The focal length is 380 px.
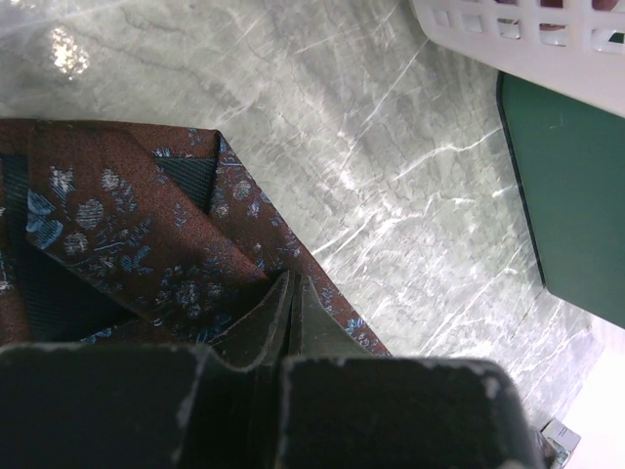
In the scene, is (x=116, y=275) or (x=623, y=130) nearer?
(x=116, y=275)

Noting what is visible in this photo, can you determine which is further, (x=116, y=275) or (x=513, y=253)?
(x=513, y=253)

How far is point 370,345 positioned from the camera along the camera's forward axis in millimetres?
183

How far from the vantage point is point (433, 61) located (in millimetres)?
165

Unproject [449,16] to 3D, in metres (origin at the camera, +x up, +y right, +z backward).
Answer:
(0.073, 0.046, -0.125)

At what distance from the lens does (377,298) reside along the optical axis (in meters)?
0.20

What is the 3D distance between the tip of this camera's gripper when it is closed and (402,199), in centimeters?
7.1

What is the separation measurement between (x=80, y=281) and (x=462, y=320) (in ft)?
0.83

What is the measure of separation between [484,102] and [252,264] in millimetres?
155

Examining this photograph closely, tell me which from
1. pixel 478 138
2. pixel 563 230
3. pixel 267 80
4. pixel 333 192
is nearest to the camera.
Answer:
pixel 267 80

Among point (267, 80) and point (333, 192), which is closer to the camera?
point (267, 80)

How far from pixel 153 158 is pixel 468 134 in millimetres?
162

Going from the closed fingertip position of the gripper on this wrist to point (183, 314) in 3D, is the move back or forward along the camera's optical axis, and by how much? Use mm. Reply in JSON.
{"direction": "back", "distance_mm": 30}

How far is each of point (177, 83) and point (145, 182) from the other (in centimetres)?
2.9

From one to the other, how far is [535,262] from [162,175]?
0.34 m

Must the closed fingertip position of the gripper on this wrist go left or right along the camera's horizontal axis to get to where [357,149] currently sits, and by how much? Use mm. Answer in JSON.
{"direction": "right", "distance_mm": 25}

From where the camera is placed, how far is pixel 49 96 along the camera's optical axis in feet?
0.29

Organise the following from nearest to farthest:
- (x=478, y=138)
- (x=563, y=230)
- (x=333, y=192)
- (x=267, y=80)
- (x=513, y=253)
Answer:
(x=267, y=80) → (x=333, y=192) → (x=478, y=138) → (x=563, y=230) → (x=513, y=253)

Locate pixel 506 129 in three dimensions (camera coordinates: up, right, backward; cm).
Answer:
(6.4, 11.6, -22.5)

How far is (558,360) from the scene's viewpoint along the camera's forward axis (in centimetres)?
54.4

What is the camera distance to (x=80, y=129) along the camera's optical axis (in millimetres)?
91

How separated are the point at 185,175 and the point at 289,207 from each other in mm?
43

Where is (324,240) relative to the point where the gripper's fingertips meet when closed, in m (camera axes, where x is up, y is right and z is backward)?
(0.016, 0.012, -0.011)

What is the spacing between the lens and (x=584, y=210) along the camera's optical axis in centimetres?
23.0

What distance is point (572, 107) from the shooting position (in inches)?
6.88

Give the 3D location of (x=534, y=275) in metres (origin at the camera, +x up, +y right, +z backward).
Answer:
(-0.035, 0.205, -0.347)

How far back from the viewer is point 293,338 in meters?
0.09
